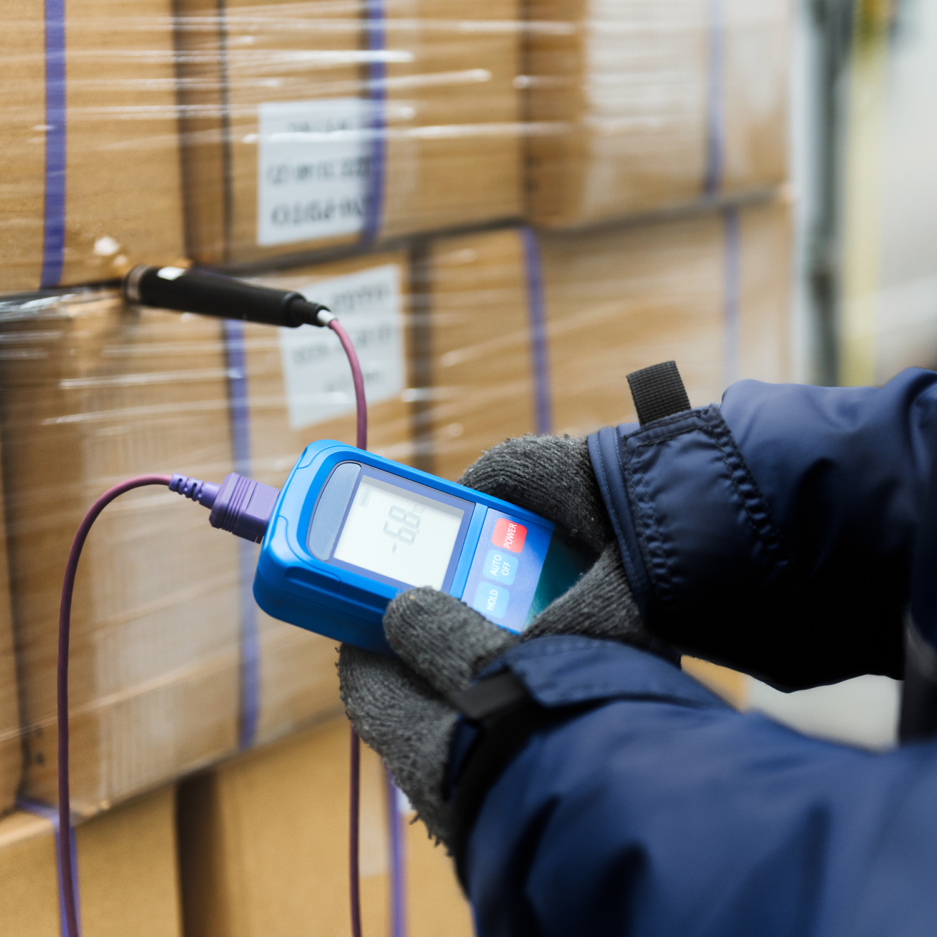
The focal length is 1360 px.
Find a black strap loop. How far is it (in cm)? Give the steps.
Pixel: (658, 391)
Opposite edges: (652, 421), (661, 361)
Apparent size = √((661 - 652)² + (421 - 361)²) = 61 px
Real size ≈ 2.8 cm
Distance from the camera = focal length × real size / apparent size = 1360 × 2.8 / 61 = 62.4 cm
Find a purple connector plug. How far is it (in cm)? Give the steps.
Pixel: (232, 502)
Opposite edges: (170, 481), (269, 516)
Apparent size = √((269 - 170)² + (516 - 481)²) = 105 px
Real size ≈ 4.5 cm
Distance from the camera = focal length × real size / apparent size = 1360 × 4.5 / 105 = 58.3 cm
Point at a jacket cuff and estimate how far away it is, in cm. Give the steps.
Pixel: (693, 531)
Opposite edges: (646, 425), (783, 681)
Apparent size = √((783 - 646)² + (681 - 425)²) = 290 px
Real size ≈ 12.8 cm
Distance from the camera = focal length × real size / apparent size = 1360 × 12.8 / 290 = 60.0 cm
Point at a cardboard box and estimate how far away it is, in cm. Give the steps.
Pixel: (311, 416)
Opposite edges: (277, 734), (348, 262)
Apparent size = √((348 - 277)² + (734 - 262)²) = 477 px
Real size ≈ 27.4 cm
Distance from the camera = focal length × real size / apparent size = 1360 × 27.4 / 477 = 78.1 cm
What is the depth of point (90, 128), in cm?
64.6
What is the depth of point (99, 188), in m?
0.66
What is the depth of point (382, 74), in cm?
76.3
